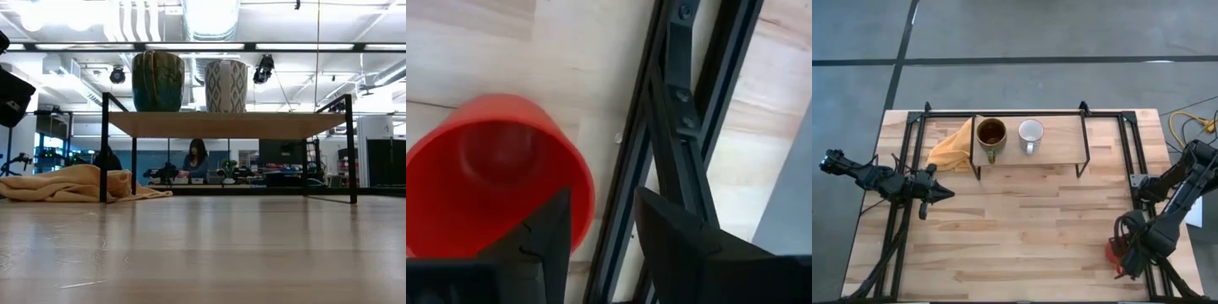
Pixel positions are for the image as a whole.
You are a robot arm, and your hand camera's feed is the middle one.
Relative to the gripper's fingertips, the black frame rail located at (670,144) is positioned 4.0 cm to the right, 0.3 cm up and 5.6 cm forward.
